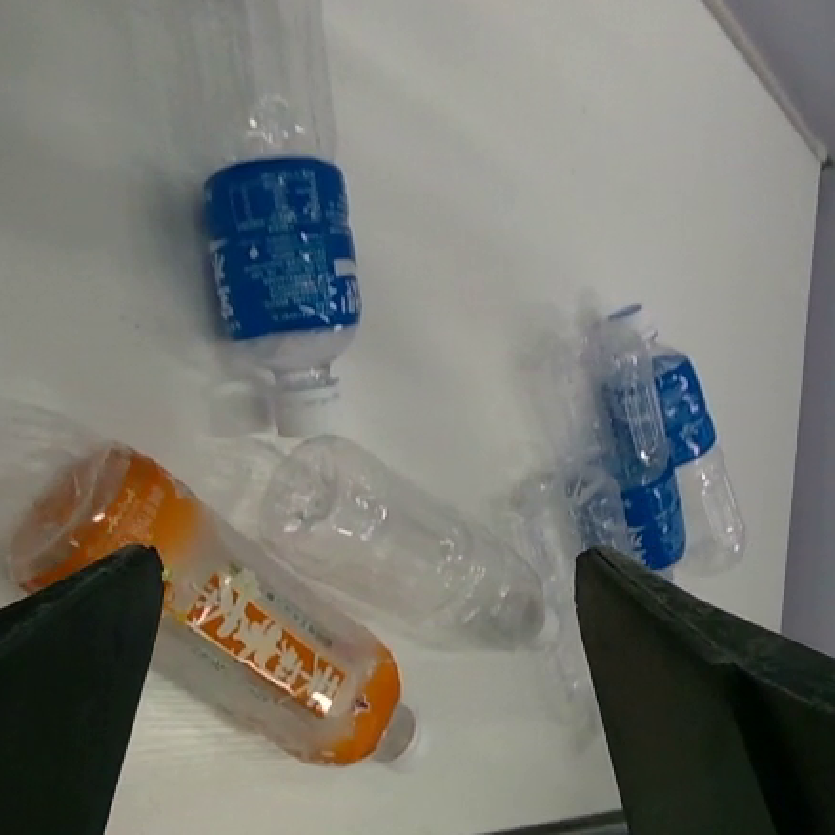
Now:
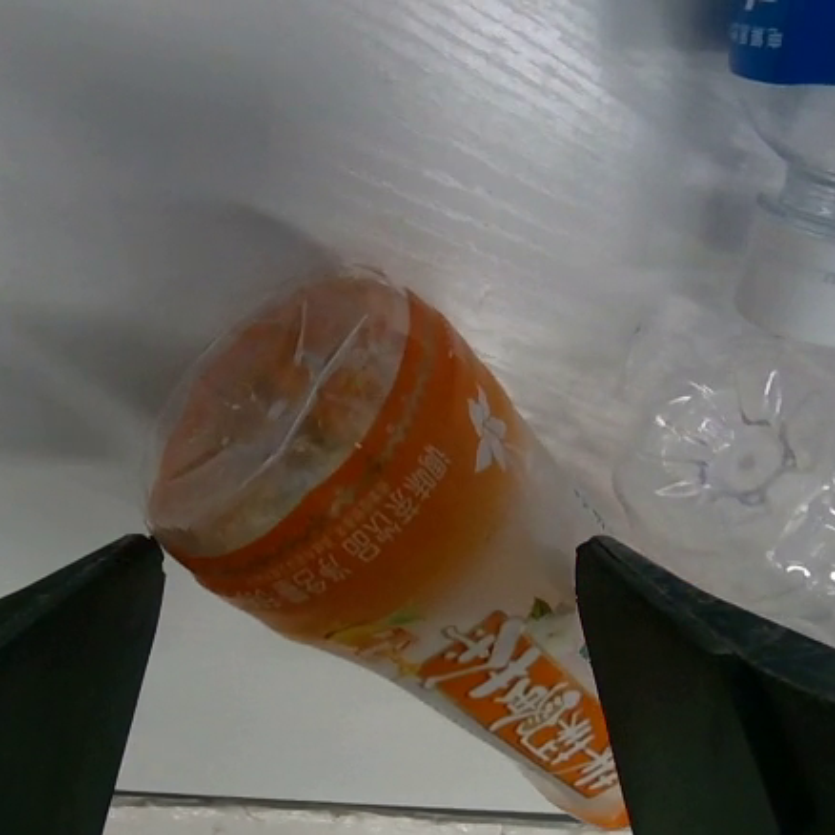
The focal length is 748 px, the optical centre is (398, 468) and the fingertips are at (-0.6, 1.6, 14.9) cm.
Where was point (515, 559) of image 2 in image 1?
[212, 542]
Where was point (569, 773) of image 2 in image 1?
[300, 694]
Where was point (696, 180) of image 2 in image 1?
[240, 391]
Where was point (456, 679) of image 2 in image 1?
[207, 622]
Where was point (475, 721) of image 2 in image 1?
[227, 654]
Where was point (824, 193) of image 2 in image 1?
[288, 374]
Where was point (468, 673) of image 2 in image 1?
[212, 618]
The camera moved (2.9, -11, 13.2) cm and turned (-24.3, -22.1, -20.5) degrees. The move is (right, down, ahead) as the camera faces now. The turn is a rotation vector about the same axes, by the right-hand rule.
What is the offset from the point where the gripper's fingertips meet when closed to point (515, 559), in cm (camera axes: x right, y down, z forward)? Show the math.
Match in image 1: (212, 542)
Lens distortion: small
With the camera's turn undone = (212, 542) rotated by (24.3, 22.1, 20.5) degrees = (546, 200)
Disparity in y = 200 − 559 = -359 px
Pixels from centre = 200 − 468 = -268 px
Depth = (focal length × move down − pixels from centre × move ahead) / disparity = (748 × (-11) − (-268) × 13.2) / (-359) = (-8228 − (-3537.6)) / (-359) = -4690.4 / (-359) = 13.1 cm
Right of the camera = (x − centre x) × depth / focal length = (515 − 398) × 13.1 / 748 = 2.0 cm
Down from the camera = (y − centre y) × depth / focal length = (559 − 468) × 13.1 / 748 = 1.6 cm
Offset = (right, down, depth) − fingertips = (2.0, 1.6, 13.1) − (-0.6, 1.6, 14.9) = (2.6, 0.0, -1.8) cm
Is that point where the fingertips would close? maybe
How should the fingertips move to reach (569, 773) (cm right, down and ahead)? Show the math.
Match in image 1: (300, 694)
Lens distortion: small
With the camera's turn undone = (300, 694) rotated by (24.3, 22.1, 20.5) degrees = (575, 378)
Disparity in y = 378 − 773 = -395 px
Pixels from centre = 378 − 468 = -90 px
Depth = (focal length × move down − pixels from centre × move ahead) / disparity = (748 × (-11) − (-90) × 13.2) / (-395) = (-8228 − (-1188)) / (-395) = -7040 / (-395) = 17.8 cm
Right of the camera = (x − centre x) × depth / focal length = (569 − 398) × 17.8 / 748 = 4.1 cm
Down from the camera = (y − centre y) × depth / focal length = (773 − 468) × 17.8 / 748 = 7.3 cm
Offset = (right, down, depth) − fingertips = (4.1, 7.3, 17.8) − (-0.6, 1.6, 14.9) = (4.7, 5.7, 2.9) cm
Is that point where the fingertips would close? no
